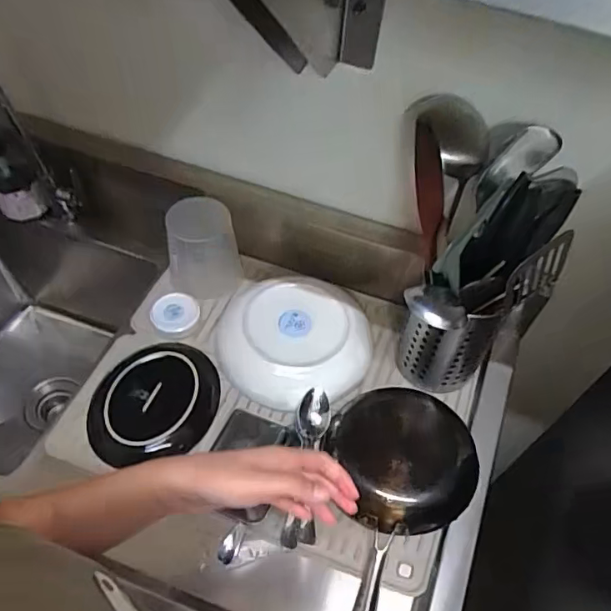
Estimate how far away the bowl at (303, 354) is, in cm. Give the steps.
Opposite edges: (214, 345), (372, 345)
Physical span ≈ 23.1 cm
Apparent span = 372 − 214 = 158 px
Focal length ≈ 520 px
Distance = focal length × physical span / apparent span = 520 × 23.1 / 158 = 76.0 cm
